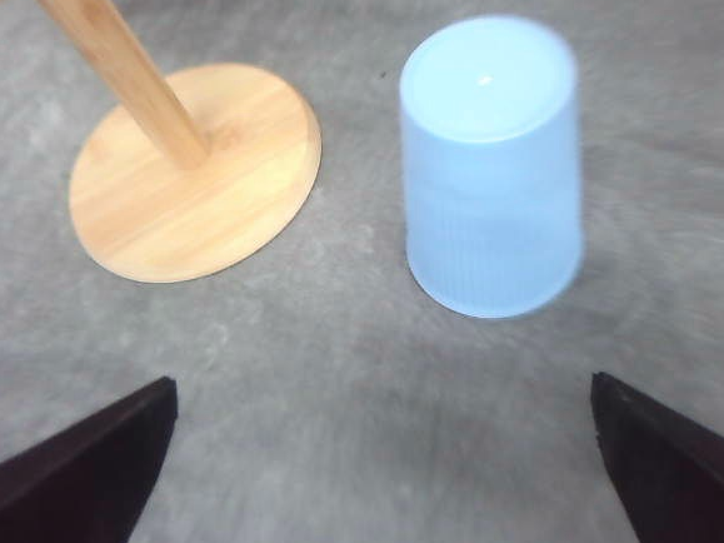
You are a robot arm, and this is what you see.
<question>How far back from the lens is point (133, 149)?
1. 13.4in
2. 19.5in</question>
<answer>1</answer>
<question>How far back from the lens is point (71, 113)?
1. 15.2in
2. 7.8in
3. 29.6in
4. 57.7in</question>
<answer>1</answer>
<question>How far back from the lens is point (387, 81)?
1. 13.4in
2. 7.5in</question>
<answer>1</answer>
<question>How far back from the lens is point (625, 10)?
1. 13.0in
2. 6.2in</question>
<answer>1</answer>
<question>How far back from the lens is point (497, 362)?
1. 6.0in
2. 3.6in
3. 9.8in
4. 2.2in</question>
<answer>3</answer>
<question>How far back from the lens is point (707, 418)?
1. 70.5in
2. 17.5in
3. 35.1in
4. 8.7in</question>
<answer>4</answer>
